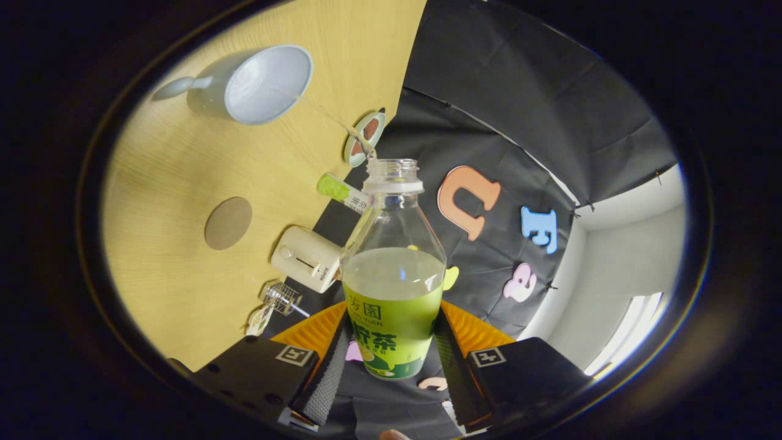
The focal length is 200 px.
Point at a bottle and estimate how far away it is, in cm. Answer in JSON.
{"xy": [392, 258], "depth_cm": 9.6}
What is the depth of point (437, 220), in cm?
77.3
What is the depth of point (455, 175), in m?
0.779
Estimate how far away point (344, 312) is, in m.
0.121
